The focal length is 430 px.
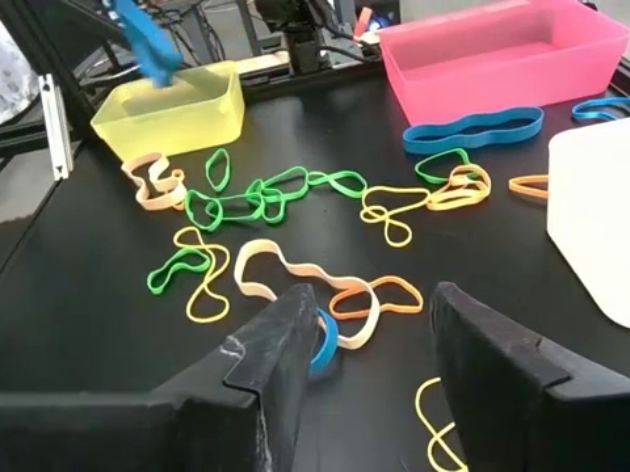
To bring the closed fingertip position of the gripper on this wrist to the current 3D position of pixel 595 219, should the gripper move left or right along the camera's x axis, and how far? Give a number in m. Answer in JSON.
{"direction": "right", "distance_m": 0.164}

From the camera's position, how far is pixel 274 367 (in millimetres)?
65

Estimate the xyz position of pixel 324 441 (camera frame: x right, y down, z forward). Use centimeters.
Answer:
(0.7, 13.0, 27.1)

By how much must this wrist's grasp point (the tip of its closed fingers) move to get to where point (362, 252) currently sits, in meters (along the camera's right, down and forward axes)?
(0.026, -0.003, 0.273)

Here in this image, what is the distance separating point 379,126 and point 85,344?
392 mm

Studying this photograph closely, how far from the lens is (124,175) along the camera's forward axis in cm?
58.2

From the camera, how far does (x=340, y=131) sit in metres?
0.543

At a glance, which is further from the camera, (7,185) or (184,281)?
(7,185)

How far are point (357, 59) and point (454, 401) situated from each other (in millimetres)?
631

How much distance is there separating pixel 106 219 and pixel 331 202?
0.270m

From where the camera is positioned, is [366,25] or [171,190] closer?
[171,190]

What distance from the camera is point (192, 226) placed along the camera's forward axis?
465mm

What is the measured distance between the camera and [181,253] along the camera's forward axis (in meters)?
0.429

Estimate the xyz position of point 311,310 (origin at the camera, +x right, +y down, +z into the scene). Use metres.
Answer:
(-0.001, 0.017, 0.097)

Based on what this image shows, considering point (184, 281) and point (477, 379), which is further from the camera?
point (184, 281)

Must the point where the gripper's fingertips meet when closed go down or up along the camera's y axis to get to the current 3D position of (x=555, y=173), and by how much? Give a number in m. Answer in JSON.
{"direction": "up", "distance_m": 0.064}

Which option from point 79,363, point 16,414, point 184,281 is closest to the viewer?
point 16,414

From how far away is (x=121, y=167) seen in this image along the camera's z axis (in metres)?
0.603

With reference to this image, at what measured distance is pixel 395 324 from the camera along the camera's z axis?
12.65 inches

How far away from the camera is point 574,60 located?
1.462ft

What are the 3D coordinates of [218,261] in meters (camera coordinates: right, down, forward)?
(-0.091, 0.024, 0.414)

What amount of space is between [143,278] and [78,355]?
8.7cm

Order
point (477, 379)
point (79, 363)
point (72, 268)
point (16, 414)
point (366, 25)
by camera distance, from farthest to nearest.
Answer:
point (366, 25), point (72, 268), point (79, 363), point (477, 379), point (16, 414)

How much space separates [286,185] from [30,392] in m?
0.297

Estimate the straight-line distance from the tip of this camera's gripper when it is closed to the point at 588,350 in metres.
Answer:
0.240

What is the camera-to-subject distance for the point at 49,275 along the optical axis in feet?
1.499

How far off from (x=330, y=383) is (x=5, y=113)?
150.84 inches
